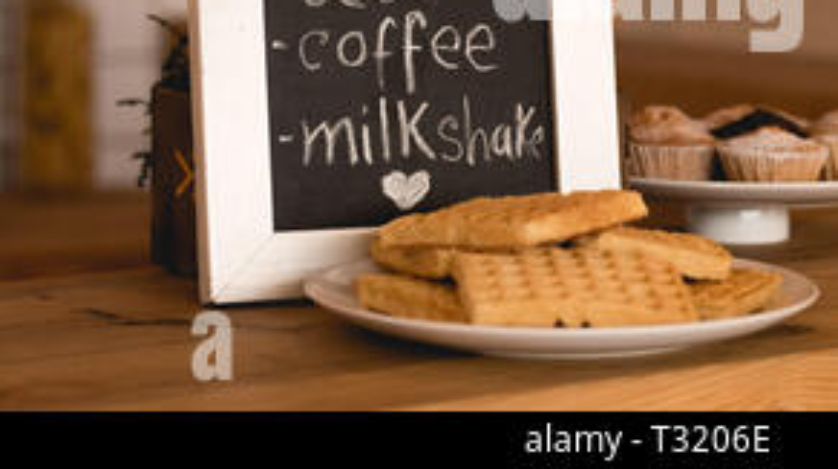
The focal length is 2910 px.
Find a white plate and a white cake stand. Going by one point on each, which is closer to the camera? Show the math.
White plate: pixel (554, 340), depth ≈ 137.1 cm
White cake stand: pixel (784, 197), depth ≈ 165.9 cm
Compare the depths: 137.1 < 165.9
Closer: white plate
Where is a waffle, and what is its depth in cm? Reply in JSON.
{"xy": [516, 220], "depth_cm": 144.8}
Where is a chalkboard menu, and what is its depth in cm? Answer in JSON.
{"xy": [395, 18], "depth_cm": 155.7}
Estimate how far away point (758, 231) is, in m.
1.716
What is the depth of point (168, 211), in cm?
159.6
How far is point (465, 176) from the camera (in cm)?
155.8
